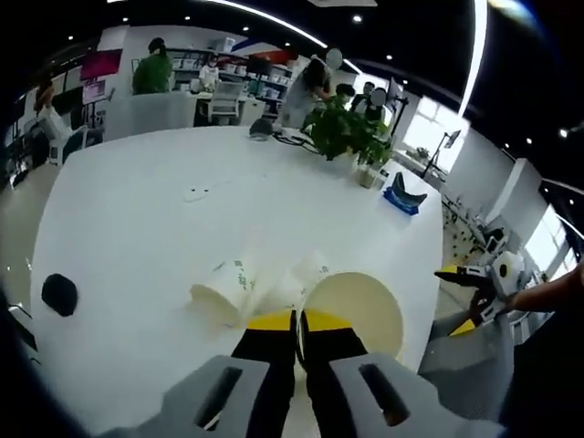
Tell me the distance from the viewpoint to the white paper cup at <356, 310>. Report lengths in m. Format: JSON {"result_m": 0.115}
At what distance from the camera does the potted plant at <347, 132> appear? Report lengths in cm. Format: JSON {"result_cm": 62.7}
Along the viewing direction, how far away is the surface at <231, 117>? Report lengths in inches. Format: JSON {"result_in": 101.8}
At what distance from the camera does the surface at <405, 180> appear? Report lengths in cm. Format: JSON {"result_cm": 121.9}
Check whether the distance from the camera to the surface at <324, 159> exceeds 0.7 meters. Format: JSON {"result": true}
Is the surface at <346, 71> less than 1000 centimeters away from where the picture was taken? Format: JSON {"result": true}
